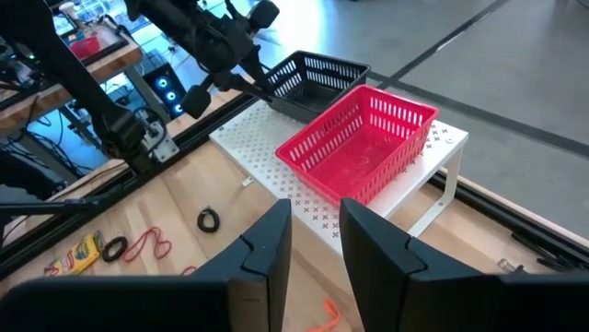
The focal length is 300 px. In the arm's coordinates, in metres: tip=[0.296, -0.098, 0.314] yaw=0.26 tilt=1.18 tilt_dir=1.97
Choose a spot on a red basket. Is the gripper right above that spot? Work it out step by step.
Red basket: pixel (359, 144)
Spot straight below the gripper: below the image
Offset right in the image ≈ 0.018 m
Offset up in the image ≈ 0.237 m
Image right, in the arm's axes = (cos(yaw), sin(yaw)) = (cos(0.26), sin(0.26)) = (0.966, 0.257)
Image up, in the arm's axes = (-sin(yaw), cos(yaw)) = (-0.257, 0.966)
Move = offset right * image right + offset up * image up = 0.018 * (0.966, 0.257) + 0.237 * (-0.257, 0.966) = (-0.044, 0.234) m
New position = tip + move = (0.296, -0.098) + (-0.044, 0.234) = (0.252, 0.136) m
Length of the move = sqrt((-0.044)^2 + 0.234^2) = 0.238 m
Lined up (within 0.02 m)? 0.238 >= 0.02, so no
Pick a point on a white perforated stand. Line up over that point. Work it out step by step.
White perforated stand: pixel (256, 132)
Spot straight below the gripper: below the image
Offset right in the image ≈ -0.134 m
Offset up in the image ≈ 0.313 m
Image right, in the arm's axes = (cos(yaw), sin(yaw)) = (cos(0.26), sin(0.26)) = (0.966, 0.257)
Image up, in the arm's axes = (-sin(yaw), cos(yaw)) = (-0.257, 0.966)
Move = offset right * image right + offset up * image up = -0.134 * (0.966, 0.257) + 0.313 * (-0.257, 0.966) = (-0.210, 0.268) m
New position = tip + move = (0.296, -0.098) + (-0.210, 0.268) = (0.086, 0.170) m
Length of the move = sqrt((-0.210)^2 + 0.268^2) = 0.340 m
Lined up to begin with (within 0.02 m)? 0.340 >= 0.02, so no
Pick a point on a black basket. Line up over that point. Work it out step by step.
Black basket: pixel (311, 78)
Spot straight below the gripper: below the image
Offset right in the image ≈ -0.035 m
Offset up in the image ≈ 0.408 m
Image right, in the arm's axes = (cos(yaw), sin(yaw)) = (cos(0.26), sin(0.26)) = (0.966, 0.257)
Image up, in the arm's axes = (-sin(yaw), cos(yaw)) = (-0.257, 0.966)
Move = offset right * image right + offset up * image up = -0.035 * (0.966, 0.257) + 0.408 * (-0.257, 0.966) = (-0.139, 0.385) m
New position = tip + move = (0.296, -0.098) + (-0.139, 0.385) = (0.157, 0.287) m
Length of the move = sqrt((-0.139)^2 + 0.385^2) = 0.409 m
Lined up to begin with (within 0.02 m)? 0.409 >= 0.02, so no
